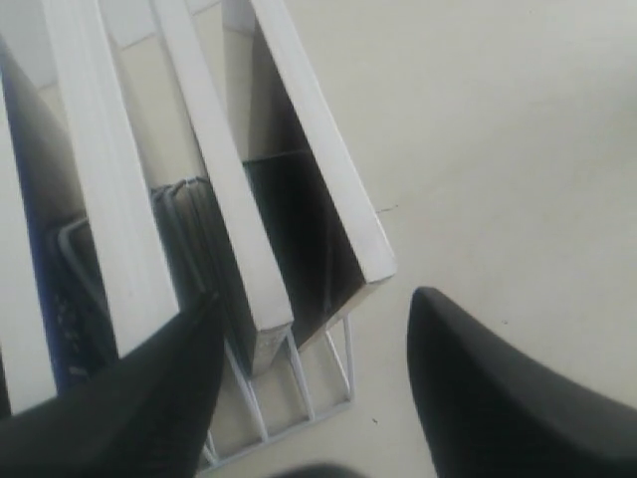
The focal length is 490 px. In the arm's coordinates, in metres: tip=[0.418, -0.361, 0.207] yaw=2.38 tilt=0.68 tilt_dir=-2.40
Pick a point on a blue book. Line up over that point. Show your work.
Blue book: at (42, 289)
Going straight down, the gripper lands at: (300, 366)
Error right in the picture: about -0.077 m
Error up in the picture: about 0.017 m
Picture right, in the arm's axes = (cos(yaw), sin(yaw)) = (cos(2.38), sin(2.38)) = (-0.724, 0.690)
Picture up, in the arm's axes = (-sin(yaw), cos(yaw)) = (-0.690, -0.724)
Move = error right * picture right + error up * picture up = -0.077 * (-0.724, 0.690) + 0.017 * (-0.690, -0.724) = (0.044, -0.065) m
Goal = tip + move = (0.418, -0.361) + (0.044, -0.065) = (0.462, -0.426) m
Distance to move = sqrt(0.044^2 + (-0.065)^2) = 0.078 m
Lined up to begin with (within 0.02 m)? 0.078 >= 0.02, so no
